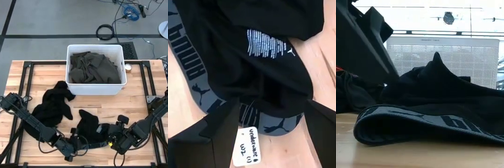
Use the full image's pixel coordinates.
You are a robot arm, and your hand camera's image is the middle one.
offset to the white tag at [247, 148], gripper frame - Left 23 millimetres, then down 104 millimetres, then forward 70 millimetres.
